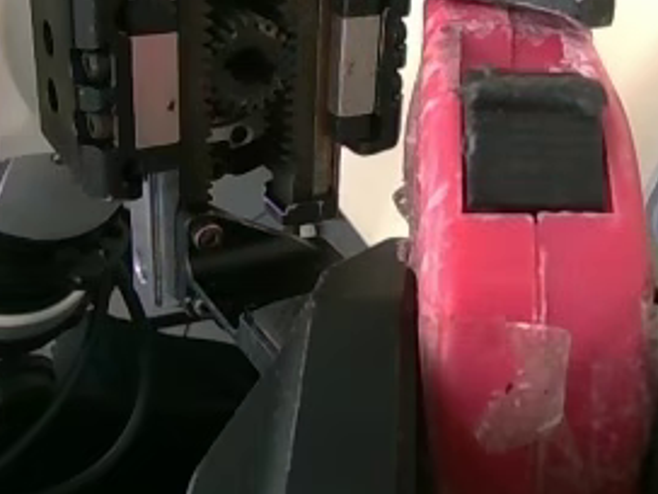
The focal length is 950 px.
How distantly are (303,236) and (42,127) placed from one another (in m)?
0.048

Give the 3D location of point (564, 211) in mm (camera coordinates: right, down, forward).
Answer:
(18, -3, 71)

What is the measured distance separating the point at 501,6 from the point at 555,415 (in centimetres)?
5.1

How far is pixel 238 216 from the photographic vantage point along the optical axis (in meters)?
0.168

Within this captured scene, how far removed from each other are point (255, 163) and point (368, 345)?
10.2 centimetres

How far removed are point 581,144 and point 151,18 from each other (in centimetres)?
8.2

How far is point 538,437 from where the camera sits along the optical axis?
0.069m

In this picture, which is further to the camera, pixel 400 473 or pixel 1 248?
pixel 1 248

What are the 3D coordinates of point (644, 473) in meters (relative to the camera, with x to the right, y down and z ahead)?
(0.023, 0.017, 0.068)

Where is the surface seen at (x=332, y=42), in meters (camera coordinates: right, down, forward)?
(0.001, -0.034, 0.156)

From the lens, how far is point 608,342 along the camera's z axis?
6.7cm

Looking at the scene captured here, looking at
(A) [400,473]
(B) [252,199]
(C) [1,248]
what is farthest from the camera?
(C) [1,248]

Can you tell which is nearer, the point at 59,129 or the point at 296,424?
the point at 296,424

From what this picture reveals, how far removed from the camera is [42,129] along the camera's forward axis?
0.164 m

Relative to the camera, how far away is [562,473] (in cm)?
6.9

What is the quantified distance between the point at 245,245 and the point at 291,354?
3.73 inches

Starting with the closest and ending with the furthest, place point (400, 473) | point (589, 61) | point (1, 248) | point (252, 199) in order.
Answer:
point (400, 473) → point (589, 61) → point (252, 199) → point (1, 248)

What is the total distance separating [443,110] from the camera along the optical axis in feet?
0.267

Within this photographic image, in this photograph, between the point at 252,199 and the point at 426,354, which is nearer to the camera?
the point at 426,354

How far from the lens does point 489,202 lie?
0.072 metres

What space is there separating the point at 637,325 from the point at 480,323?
11 millimetres

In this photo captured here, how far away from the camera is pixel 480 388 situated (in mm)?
69

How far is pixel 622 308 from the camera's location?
0.067m
